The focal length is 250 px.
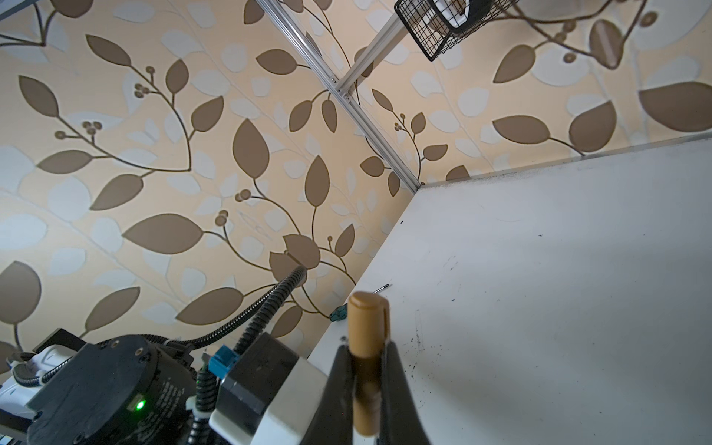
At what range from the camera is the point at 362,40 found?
0.641 m

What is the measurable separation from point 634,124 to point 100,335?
113.6 cm

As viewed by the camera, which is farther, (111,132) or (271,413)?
(111,132)

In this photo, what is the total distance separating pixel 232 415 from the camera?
122mm

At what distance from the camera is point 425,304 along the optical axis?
0.524 metres

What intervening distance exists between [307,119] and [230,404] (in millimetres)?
779

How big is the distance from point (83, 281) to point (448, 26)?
85.0 cm

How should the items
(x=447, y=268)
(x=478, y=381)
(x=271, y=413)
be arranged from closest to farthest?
(x=271, y=413) < (x=478, y=381) < (x=447, y=268)

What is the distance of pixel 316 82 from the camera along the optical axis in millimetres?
807

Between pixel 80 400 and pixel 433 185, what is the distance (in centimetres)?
83.0

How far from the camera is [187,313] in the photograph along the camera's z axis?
2.090ft

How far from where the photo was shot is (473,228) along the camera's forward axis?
57.0cm

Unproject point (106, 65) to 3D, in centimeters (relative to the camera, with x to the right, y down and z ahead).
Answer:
(-59.0, -32.1, 56.7)

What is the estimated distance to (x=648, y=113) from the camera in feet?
1.320

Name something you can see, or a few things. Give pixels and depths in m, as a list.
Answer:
- brown cap (368, 320): 0.082 m

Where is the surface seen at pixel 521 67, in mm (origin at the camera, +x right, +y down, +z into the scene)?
(292, -262, 467)

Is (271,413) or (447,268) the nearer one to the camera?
(271,413)

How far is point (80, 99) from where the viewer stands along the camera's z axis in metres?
0.547
